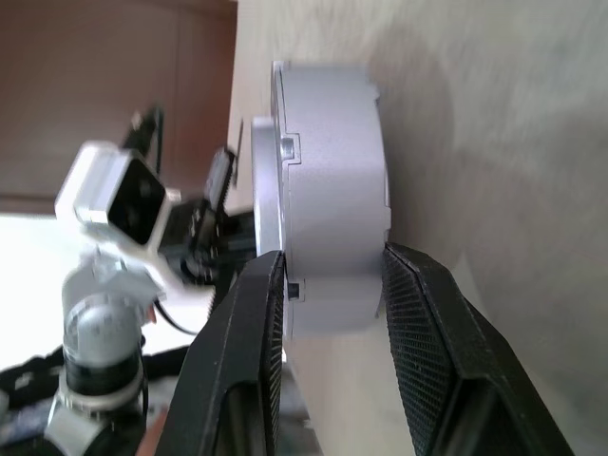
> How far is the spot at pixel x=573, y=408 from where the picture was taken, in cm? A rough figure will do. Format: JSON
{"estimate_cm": 7}
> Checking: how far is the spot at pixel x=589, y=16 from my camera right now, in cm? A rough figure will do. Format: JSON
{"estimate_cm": 7}
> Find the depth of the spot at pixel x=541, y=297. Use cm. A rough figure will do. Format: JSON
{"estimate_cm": 8}
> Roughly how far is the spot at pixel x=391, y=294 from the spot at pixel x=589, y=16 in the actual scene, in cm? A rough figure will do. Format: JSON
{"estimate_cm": 7}
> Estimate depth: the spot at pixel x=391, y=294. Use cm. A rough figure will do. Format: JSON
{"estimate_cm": 9}
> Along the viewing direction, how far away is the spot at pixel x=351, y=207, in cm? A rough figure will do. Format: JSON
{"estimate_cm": 9}
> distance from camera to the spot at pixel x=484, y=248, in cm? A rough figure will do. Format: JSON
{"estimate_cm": 9}
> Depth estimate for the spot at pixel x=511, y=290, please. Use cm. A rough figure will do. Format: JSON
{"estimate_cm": 9}
